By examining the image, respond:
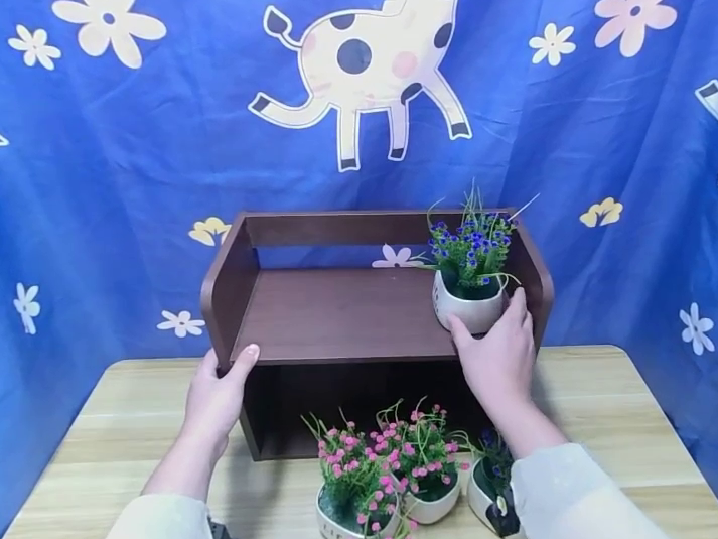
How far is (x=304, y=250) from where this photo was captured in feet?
2.46

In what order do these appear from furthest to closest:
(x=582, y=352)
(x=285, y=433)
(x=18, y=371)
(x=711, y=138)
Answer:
1. (x=582, y=352)
2. (x=285, y=433)
3. (x=18, y=371)
4. (x=711, y=138)

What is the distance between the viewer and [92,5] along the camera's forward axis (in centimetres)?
49.7

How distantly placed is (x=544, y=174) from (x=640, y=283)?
326 mm

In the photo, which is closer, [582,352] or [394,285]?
[394,285]

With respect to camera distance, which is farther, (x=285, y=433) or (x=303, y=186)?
(x=285, y=433)

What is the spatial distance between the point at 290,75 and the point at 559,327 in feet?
2.32

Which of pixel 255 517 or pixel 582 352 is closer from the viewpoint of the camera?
pixel 255 517

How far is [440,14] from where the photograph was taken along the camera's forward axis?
0.51 metres

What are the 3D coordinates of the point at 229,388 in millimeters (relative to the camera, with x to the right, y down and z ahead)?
(-145, 147, 565)

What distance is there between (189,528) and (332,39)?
0.56 metres

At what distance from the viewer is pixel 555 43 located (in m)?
0.53

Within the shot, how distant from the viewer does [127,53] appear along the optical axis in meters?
0.53

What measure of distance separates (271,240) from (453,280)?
279 mm

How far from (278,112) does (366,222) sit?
0.22m

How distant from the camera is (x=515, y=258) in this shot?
63.2 cm

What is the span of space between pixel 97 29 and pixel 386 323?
0.50 m

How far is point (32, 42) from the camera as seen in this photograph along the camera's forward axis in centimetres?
53.3

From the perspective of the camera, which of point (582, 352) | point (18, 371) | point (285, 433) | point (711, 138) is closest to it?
point (711, 138)

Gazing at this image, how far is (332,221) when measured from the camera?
2.286ft

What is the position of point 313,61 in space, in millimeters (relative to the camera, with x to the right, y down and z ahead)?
(-53, -269, 541)

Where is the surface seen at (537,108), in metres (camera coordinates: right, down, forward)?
(0.235, -0.235, 0.591)

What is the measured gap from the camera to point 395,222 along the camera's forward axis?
2.352ft
